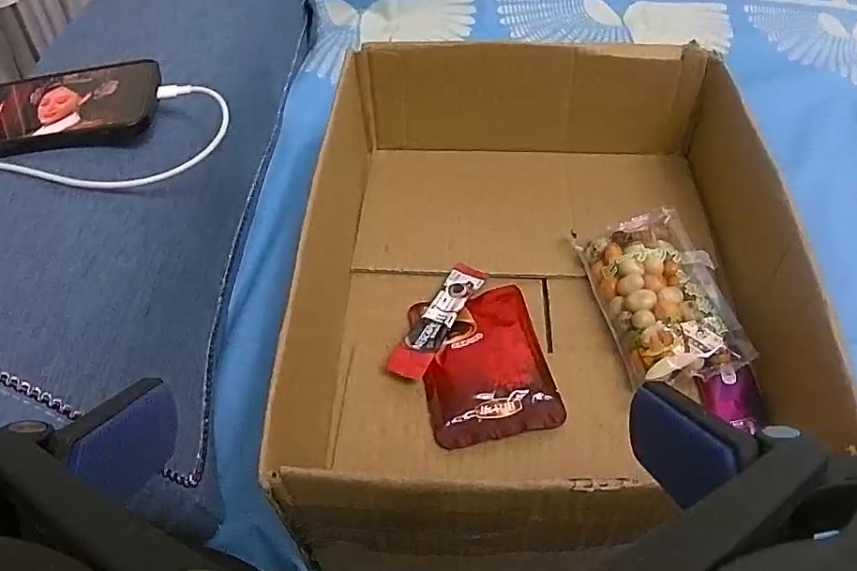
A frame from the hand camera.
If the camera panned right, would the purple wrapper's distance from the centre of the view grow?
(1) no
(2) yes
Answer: (1)
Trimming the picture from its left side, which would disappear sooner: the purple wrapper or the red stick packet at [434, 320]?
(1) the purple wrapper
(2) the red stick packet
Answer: (2)
